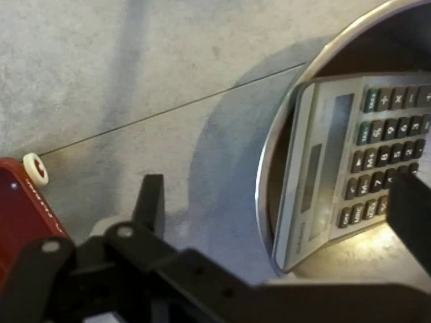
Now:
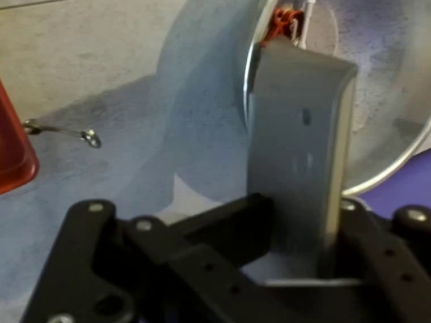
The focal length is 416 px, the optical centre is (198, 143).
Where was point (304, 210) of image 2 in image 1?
on the gripper
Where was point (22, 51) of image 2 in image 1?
[87, 178]
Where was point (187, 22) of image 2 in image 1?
[244, 125]
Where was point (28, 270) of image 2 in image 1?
out of view
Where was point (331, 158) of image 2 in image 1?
moved
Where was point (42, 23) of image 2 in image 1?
[101, 152]
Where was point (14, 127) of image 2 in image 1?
hidden
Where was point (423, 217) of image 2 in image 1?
on the gripper
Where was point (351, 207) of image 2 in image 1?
on the gripper
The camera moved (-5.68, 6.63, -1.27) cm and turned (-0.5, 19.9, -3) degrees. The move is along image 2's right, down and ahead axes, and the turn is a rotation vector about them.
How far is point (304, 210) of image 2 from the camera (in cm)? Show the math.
Match in image 1: it moves with the camera, so can't triangulate
Depth by eye ~ 12.2 cm
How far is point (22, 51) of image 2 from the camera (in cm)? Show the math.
Match in image 1: (87, 178)
Lens distortion: small
With the camera's turn undone = (87, 178) rotated by (0.5, -19.9, 3) degrees = (-93, 169)
Shift in y = 169 - 51 = 118 px
Pixels from centre = 169 - 143 = 26 px
Depth = (focal length * move down - pixels from centre * move ahead) / shift = (416 * 6.63 - 26 * (-1.27)) / 118 = (2758.08 - (-33.02)) / 118 = 2791.1 / 118 = 23.7 cm
